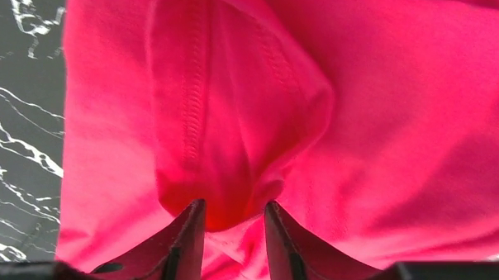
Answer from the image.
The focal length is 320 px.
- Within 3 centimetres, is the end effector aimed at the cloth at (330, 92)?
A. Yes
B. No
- B.
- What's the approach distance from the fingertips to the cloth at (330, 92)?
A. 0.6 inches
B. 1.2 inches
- A.
